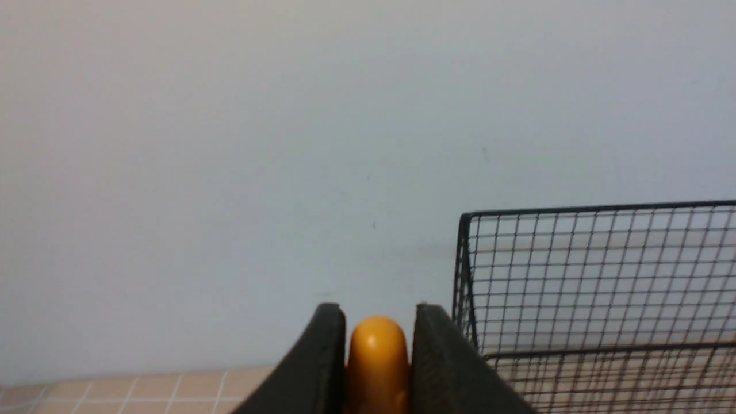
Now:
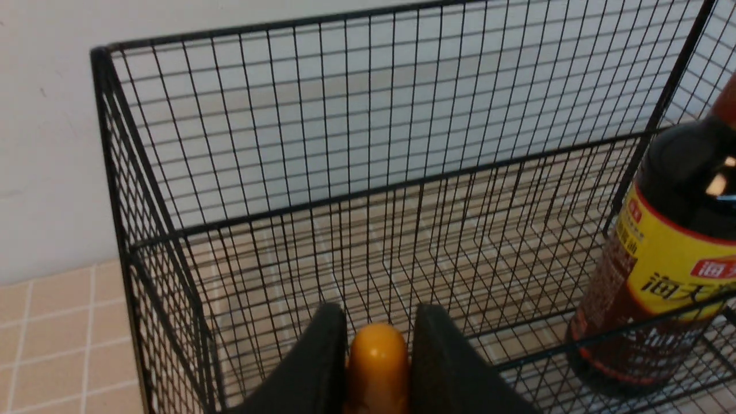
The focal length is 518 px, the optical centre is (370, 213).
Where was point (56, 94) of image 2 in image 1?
[422, 240]
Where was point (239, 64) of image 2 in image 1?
[549, 233]
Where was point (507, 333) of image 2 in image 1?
out of view
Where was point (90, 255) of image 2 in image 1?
hidden
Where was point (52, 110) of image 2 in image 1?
[416, 249]
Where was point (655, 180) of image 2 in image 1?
out of view
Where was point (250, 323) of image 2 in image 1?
out of view
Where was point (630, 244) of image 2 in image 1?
out of view
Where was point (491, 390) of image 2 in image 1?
on the gripper
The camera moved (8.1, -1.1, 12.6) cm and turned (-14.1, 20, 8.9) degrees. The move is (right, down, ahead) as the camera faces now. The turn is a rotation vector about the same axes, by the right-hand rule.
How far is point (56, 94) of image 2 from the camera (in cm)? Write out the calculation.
Same point in image 1: (422, 240)
Lens distortion: small
With the camera's turn undone = (422, 240) rotated by (14.1, -20, -8.9) degrees = (231, 115)
Parallax in x = 231 - 56 = 175 px
Pixels from centre = 231 - 370 = -139 px
Depth = (focal length × move right - pixels from centre × move ahead) / parallax = (518 × 8.1 - (-139) × 12.6) / 175 = (4195.8 - (-1751.4)) / 175 = 5947.2 / 175 = 34.0 cm
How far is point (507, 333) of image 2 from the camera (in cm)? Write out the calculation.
Same point in image 1: out of view, so can't triangulate
Depth by eye ≈ 40.2 cm
